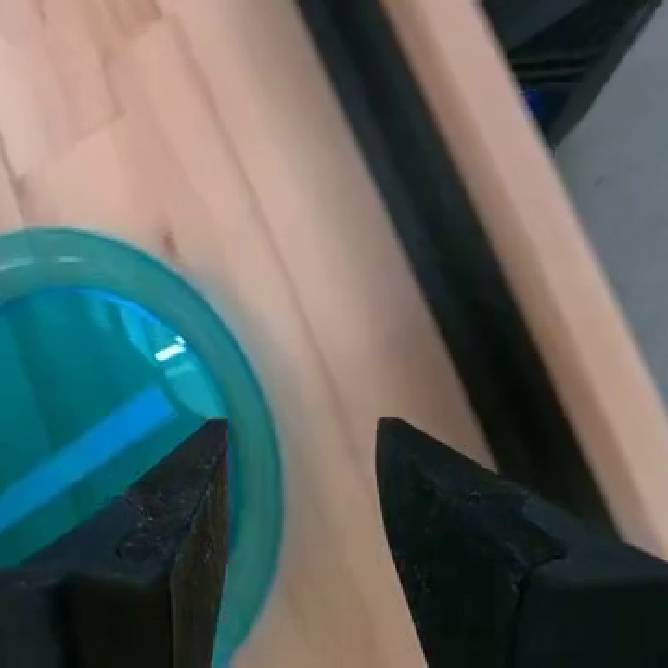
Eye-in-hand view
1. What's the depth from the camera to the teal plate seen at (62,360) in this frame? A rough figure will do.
21 cm
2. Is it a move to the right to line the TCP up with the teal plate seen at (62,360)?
no
